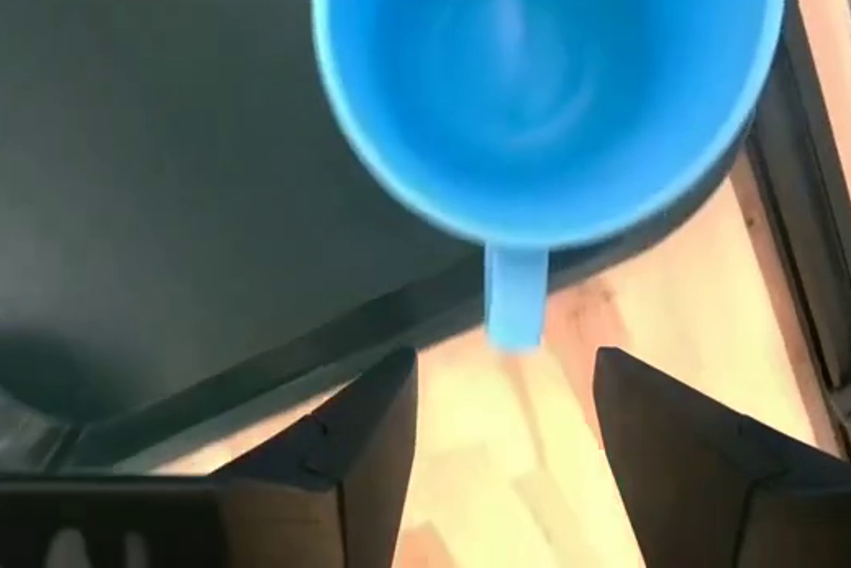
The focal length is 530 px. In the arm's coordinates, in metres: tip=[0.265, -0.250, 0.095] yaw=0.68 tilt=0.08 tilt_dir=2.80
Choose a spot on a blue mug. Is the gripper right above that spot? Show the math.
Blue mug: at (543, 97)
Where the gripper would land: (495, 251)
Offset right in the image ≈ 0.015 m
Offset up in the image ≈ 0.055 m
Image right, in the arm's axes = (cos(yaw), sin(yaw)) = (cos(0.68), sin(0.68)) = (0.778, 0.629)
Image up, in the arm's axes = (-sin(yaw), cos(yaw)) = (-0.629, 0.778)
Move = offset right × image right + offset up × image up = 0.015 × (0.778, 0.629) + 0.055 × (-0.629, 0.778) = (-0.023, 0.052) m
New position = tip + move = (0.265, -0.250) + (-0.023, 0.052) = (0.242, -0.198) m
Length of the move = √((-0.023)² + 0.052²) = 0.057 m
Lined up (within 0.02 m)? 0.057 ≥ 0.02, so no
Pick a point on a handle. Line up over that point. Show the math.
Handle: at (514, 265)
Where the gripper would land: (495, 251)
Offset right in the image ≈ 0.002 m
Offset up in the image ≈ 0.019 m (as if seen from straight overhead; perspective puts the point's pixel below the landing spot)
Image right, in the arm's axes = (cos(yaw), sin(yaw)) = (cos(0.68), sin(0.68)) = (0.778, 0.629)
Image up, in the arm's axes = (-sin(yaw), cos(yaw)) = (-0.629, 0.778)
Move = offset right × image right + offset up × image up = 0.002 × (0.778, 0.629) + 0.019 × (-0.629, 0.778) = (-0.010, 0.016) m
New position = tip + move = (0.265, -0.250) + (-0.010, 0.016) = (0.255, -0.234) m
Length of the move = √((-0.010)² + 0.016²) = 0.019 m
Lined up before moving (within 0.02 m)? 0.019 < 0.02, so yes
